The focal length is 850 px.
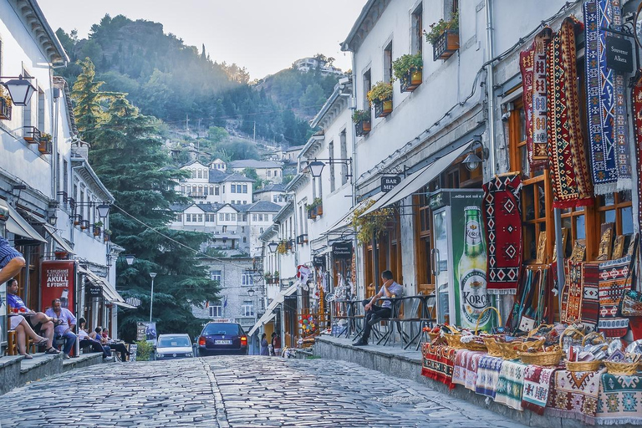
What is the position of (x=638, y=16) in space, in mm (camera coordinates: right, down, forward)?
(2842, -1771, 7629)

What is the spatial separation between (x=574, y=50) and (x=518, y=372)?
11.4 feet

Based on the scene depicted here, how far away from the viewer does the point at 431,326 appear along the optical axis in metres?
15.0

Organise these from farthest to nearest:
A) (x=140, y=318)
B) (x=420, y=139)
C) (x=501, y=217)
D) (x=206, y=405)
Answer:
(x=140, y=318) > (x=420, y=139) > (x=501, y=217) > (x=206, y=405)

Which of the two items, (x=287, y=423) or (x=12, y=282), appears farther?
(x=12, y=282)

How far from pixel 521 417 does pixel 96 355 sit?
1563 cm

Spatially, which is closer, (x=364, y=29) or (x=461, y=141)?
(x=461, y=141)

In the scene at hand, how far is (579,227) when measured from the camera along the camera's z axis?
9492 millimetres

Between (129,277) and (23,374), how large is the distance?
3288 cm

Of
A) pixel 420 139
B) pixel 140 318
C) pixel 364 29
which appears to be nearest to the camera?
pixel 420 139

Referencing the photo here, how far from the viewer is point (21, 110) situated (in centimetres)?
2022

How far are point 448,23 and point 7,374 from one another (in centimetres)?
882

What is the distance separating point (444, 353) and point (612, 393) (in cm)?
400

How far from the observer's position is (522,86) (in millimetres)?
10711

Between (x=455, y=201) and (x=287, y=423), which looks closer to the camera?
(x=287, y=423)

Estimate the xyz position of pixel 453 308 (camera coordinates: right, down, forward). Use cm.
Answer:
(184, 132, 1184)

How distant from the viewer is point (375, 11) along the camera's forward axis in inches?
789

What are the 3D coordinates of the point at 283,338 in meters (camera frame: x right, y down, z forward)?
(-2.02, 6.78, 46.22)

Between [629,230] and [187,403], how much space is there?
16.5 ft

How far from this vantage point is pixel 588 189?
28.5 ft

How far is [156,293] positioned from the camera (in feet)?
147

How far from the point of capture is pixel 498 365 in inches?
330

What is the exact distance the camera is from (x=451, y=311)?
11.9 meters
